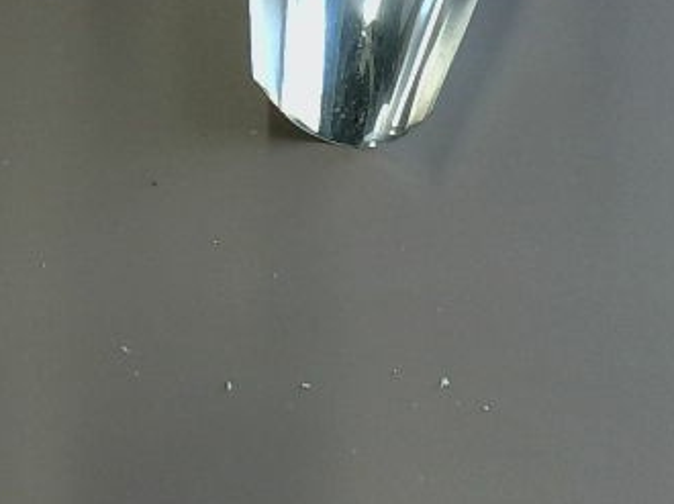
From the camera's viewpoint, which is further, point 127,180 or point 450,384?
point 127,180

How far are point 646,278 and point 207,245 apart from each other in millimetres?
164

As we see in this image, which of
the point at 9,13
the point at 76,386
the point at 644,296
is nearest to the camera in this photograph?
the point at 644,296

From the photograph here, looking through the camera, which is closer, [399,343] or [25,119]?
[399,343]

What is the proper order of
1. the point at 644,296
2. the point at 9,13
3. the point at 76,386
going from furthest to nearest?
1. the point at 9,13
2. the point at 76,386
3. the point at 644,296

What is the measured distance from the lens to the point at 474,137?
354mm

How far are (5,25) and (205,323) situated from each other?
0.473ft

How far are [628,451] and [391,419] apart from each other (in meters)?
0.09

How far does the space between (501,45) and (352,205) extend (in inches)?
3.24

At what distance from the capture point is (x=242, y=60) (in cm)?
37.0

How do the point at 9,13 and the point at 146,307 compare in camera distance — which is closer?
the point at 146,307

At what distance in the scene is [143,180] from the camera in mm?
369

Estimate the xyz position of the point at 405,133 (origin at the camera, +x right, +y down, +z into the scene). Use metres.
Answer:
(0.026, -0.044, 0.356)

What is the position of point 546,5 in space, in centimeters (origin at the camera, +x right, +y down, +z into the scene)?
(7.9, -9.3, 35.7)

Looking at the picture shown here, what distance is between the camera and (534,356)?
340 millimetres

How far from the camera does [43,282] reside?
1.207 ft

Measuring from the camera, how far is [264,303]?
35.6 cm

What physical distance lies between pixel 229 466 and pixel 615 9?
0.732 ft

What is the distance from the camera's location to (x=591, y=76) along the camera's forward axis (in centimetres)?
35.1

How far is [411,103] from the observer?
341 millimetres

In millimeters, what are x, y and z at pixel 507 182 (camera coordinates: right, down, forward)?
(63, -26, 350)

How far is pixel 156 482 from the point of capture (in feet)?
1.15

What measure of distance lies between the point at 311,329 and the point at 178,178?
0.08 m
